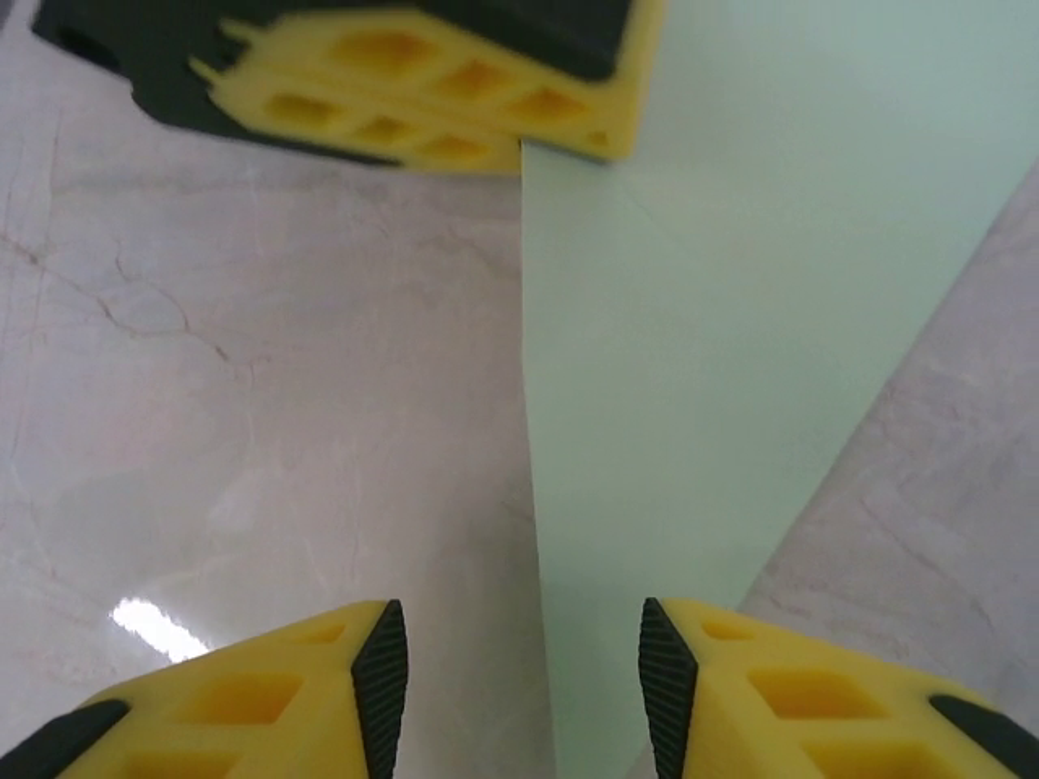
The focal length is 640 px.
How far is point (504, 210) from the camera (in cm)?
14.0
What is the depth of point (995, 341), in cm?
13.0
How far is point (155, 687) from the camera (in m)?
0.066
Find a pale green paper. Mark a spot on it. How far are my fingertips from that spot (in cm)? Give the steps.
Where the fingertips would meet: pixel (522, 632), depth ~ 9.3 cm
Pale green paper: pixel (731, 284), depth ~ 13.1 cm
Forward = object depth - fingertip depth = 13.1 - 9.3 = 3.8 cm
Right of the fingertips ~ 4.4 cm
Down from the fingertips ~ -5.7 cm
Total distance = sqrt(forward**2 + right**2 + down**2) = sqrt(3.8**2 + 4.4**2 + (-5.7)**2) = 8.1 cm
